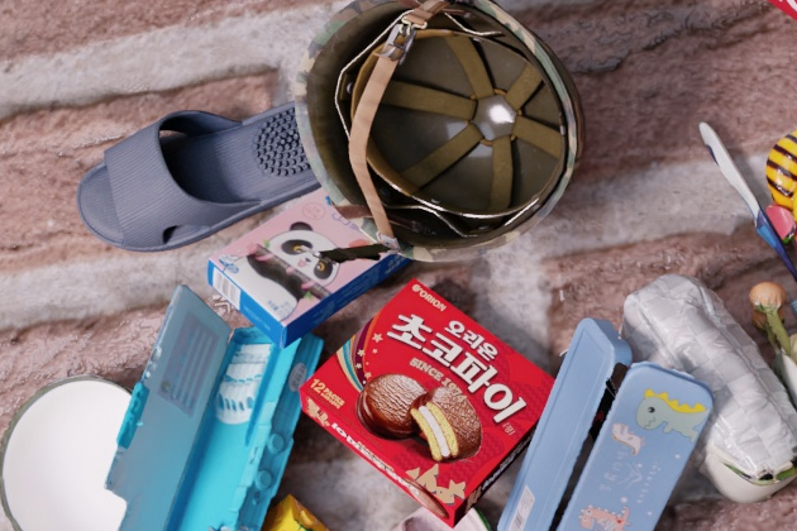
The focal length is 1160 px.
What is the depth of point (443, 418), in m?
0.871
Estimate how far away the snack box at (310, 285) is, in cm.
91.8
